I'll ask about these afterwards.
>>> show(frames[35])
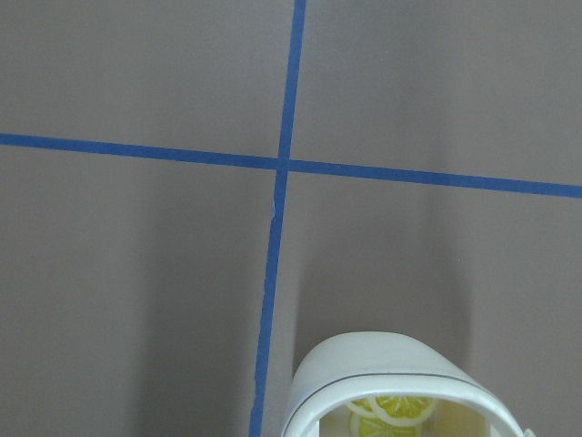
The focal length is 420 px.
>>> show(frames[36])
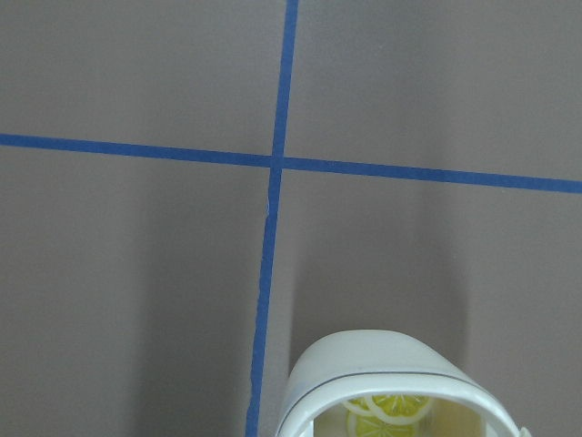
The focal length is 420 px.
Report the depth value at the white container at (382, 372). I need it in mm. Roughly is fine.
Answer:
222
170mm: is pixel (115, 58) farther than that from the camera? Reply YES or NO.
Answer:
YES
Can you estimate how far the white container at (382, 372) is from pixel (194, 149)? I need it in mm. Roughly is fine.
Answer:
234
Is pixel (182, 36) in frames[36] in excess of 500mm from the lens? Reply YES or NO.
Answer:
NO
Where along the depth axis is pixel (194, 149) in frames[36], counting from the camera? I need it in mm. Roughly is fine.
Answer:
357
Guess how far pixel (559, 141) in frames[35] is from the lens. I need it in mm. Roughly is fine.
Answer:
350
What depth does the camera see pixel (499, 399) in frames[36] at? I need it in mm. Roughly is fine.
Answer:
342
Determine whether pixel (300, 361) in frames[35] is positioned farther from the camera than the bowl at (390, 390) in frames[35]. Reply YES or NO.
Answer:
YES
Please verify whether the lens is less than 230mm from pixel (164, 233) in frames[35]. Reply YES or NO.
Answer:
NO
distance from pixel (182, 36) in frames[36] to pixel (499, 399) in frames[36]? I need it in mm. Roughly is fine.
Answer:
402
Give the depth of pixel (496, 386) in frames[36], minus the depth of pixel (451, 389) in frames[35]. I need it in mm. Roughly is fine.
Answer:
130
